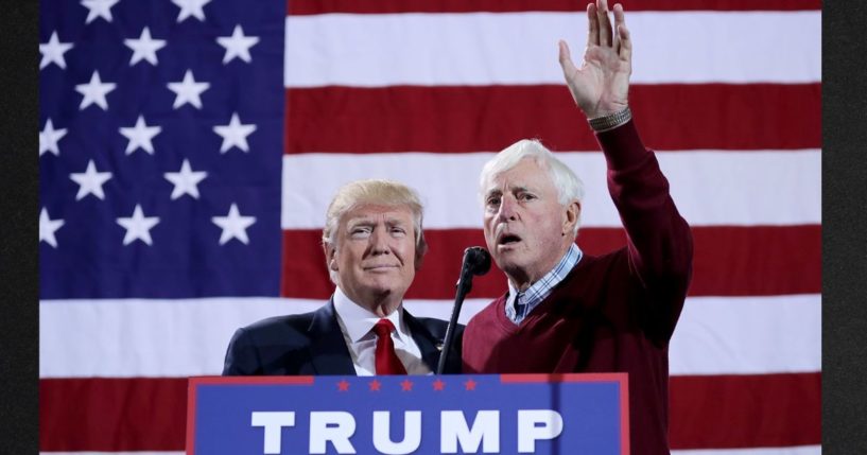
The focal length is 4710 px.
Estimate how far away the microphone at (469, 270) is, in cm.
840.9
